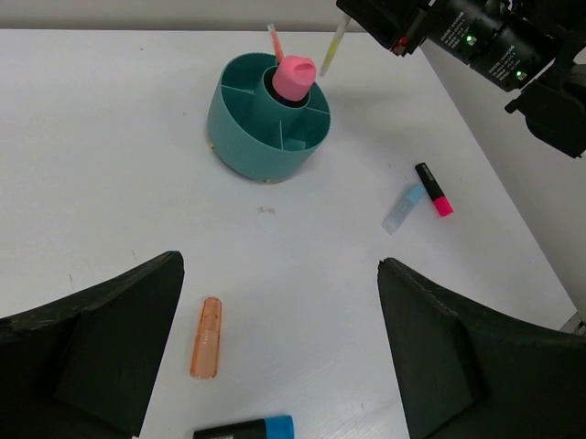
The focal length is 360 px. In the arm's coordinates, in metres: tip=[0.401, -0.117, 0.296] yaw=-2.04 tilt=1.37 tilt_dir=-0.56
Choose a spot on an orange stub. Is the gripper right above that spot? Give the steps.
Orange stub: at (206, 337)
Spot straight below the gripper: (176, 346)
Gap right in the image: about 0.029 m
Gap up in the image: about 0.010 m
Image right, in the arm's axes = (cos(yaw), sin(yaw)) = (cos(-2.04), sin(-2.04)) = (-0.452, -0.892)
Image up, in the arm's axes = (-sin(yaw), cos(yaw)) = (0.892, -0.452)
Move = gap right * image right + gap up * image up = 0.029 * (-0.452, -0.892) + 0.010 * (0.892, -0.452) = (-0.004, -0.030) m
Goal = tip + move = (0.401, -0.117) + (-0.004, -0.030) = (0.397, -0.147) m
Distance to move = sqrt((-0.004)^2 + (-0.030)^2) = 0.030 m
Lined up (within 0.02 m)? 0.030 >= 0.02, so no
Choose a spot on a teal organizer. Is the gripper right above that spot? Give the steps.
Teal organizer: at (257, 147)
Spot straight below the gripper: (176, 346)
Gap right in the image: about 0.045 m
Gap up in the image: about 0.210 m
Image right, in the arm's axes = (cos(yaw), sin(yaw)) = (cos(-2.04), sin(-2.04)) = (-0.452, -0.892)
Image up, in the arm's axes = (-sin(yaw), cos(yaw)) = (0.892, -0.452)
Move = gap right * image right + gap up * image up = 0.045 * (-0.452, -0.892) + 0.210 * (0.892, -0.452) = (0.167, -0.135) m
Goal = tip + move = (0.401, -0.117) + (0.167, -0.135) = (0.568, -0.252) m
Distance to move = sqrt(0.167^2 + (-0.135)^2) = 0.215 m
Lined up (within 0.02 m)? 0.215 >= 0.02, so no
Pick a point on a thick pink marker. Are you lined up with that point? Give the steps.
Thick pink marker: at (293, 77)
Spot straight below the gripper: (176, 346)
Gap right in the image: about 0.059 m
Gap up in the image: about 0.262 m
Image right, in the arm's axes = (cos(yaw), sin(yaw)) = (cos(-2.04), sin(-2.04)) = (-0.452, -0.892)
Image up, in the arm's axes = (-sin(yaw), cos(yaw)) = (0.892, -0.452)
Move = gap right * image right + gap up * image up = 0.059 * (-0.452, -0.892) + 0.262 * (0.892, -0.452) = (0.207, -0.171) m
Goal = tip + move = (0.401, -0.117) + (0.207, -0.171) = (0.608, -0.288) m
Distance to move = sqrt(0.207^2 + (-0.171)^2) = 0.268 m
Lined up (within 0.02 m)? 0.268 >= 0.02, so no
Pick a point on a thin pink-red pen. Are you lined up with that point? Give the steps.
Thin pink-red pen: at (275, 40)
Spot straight below the gripper: (176, 346)
Gap right in the image: about 0.049 m
Gap up in the image: about 0.360 m
Image right, in the arm's axes = (cos(yaw), sin(yaw)) = (cos(-2.04), sin(-2.04)) = (-0.452, -0.892)
Image up, in the arm's axes = (-sin(yaw), cos(yaw)) = (0.892, -0.452)
Move = gap right * image right + gap up * image up = 0.049 * (-0.452, -0.892) + 0.360 * (0.892, -0.452) = (0.299, -0.206) m
Goal = tip + move = (0.401, -0.117) + (0.299, -0.206) = (0.700, -0.323) m
Distance to move = sqrt(0.299^2 + (-0.206)^2) = 0.363 m
Lined up (within 0.02 m)? 0.363 >= 0.02, so no
